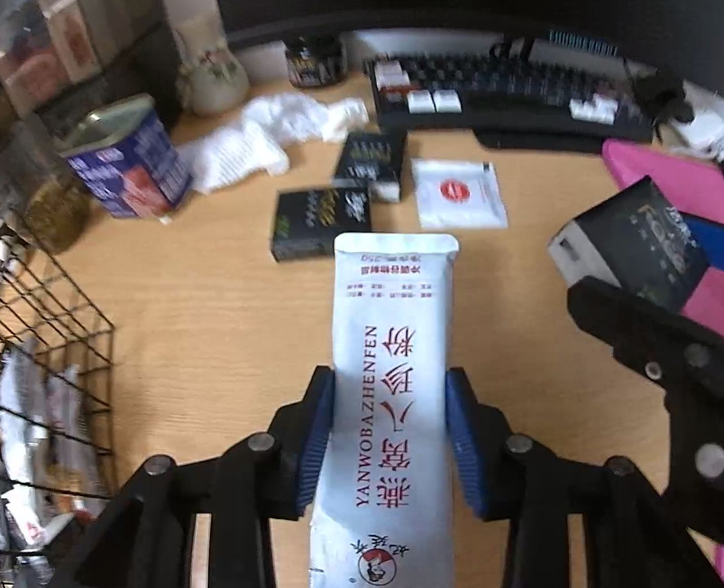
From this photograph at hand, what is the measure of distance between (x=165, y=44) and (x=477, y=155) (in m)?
0.35

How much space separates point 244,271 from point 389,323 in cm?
12.7

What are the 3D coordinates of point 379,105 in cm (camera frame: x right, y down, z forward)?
(1.3, -15.8, 26.6)

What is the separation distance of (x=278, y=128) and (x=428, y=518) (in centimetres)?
29.6

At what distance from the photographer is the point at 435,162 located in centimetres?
25.2

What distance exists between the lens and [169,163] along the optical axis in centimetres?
22.3

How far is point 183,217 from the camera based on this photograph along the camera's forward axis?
0.25 metres

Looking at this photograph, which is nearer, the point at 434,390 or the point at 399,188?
the point at 434,390

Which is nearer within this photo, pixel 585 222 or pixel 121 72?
pixel 585 222

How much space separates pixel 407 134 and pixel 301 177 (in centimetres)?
8.8

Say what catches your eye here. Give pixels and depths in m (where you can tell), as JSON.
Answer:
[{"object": "blue tin", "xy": [130, 170], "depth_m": 0.197}, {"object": "dark jar", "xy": [314, 61], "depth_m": 0.297}, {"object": "black wire basket", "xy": [47, 353]}, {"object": "small vase", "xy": [216, 78], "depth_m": 0.285}, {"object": "long white sachet", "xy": [393, 381], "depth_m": 0.118}, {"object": "wooden desk", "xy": [218, 307], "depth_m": 0.205}]

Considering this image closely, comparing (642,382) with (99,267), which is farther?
(99,267)

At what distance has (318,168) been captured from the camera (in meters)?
0.26

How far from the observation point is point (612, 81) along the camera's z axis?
0.28 m

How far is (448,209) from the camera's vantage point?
0.23m

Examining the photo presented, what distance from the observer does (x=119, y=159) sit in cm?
18.7

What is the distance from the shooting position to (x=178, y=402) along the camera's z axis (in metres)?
0.18

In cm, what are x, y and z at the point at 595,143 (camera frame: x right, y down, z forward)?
(22.4, -14.6, 26.2)
